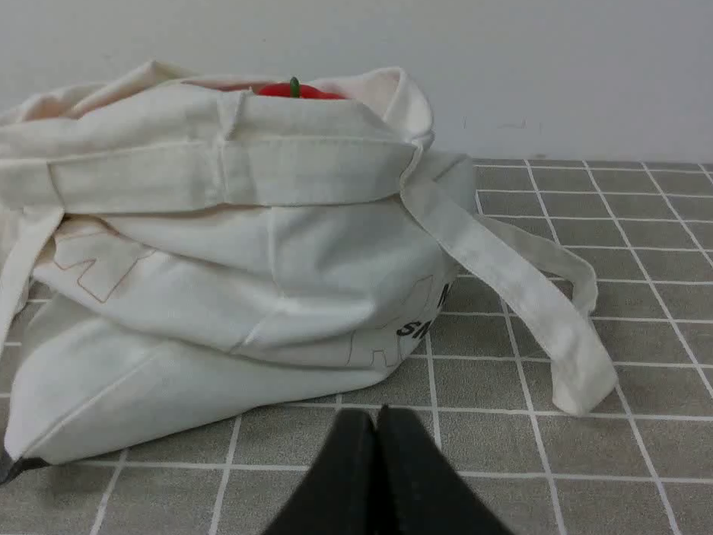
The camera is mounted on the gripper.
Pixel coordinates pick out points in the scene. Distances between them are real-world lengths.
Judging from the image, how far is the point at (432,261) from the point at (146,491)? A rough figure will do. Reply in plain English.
The Euclidean distance from the point at (432,261) to the point at (146,491) measures 17 cm.
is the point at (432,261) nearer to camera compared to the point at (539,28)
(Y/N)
Y.
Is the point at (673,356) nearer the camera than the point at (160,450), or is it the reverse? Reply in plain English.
Between the point at (673,356) and the point at (160,450), the one closer to the camera is the point at (160,450).
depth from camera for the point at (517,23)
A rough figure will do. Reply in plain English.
Along the camera's viewing axis, the point at (517,23) is 53 cm out.
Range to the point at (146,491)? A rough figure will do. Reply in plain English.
Seen from the camera, the point at (146,491) lies at a depth of 31 cm.
